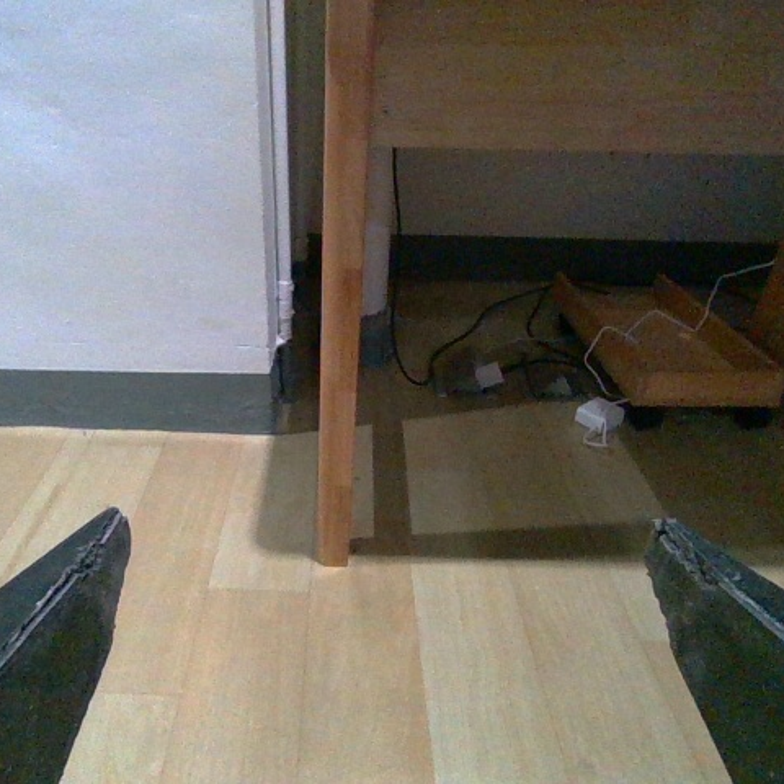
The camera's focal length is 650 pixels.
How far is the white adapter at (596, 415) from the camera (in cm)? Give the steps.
Real span ≈ 6.6 cm
Edge pixels: (580, 407), (618, 426)
Span in pixels = √((618 − 580)² + (426 − 407)²) = 42 px
Depth = focal length × real span ÷ span in pixels = 650 × 6.6 ÷ 42 = 102.1 cm
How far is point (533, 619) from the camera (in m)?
0.735
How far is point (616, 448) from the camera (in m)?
1.017
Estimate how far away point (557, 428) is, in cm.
106.5
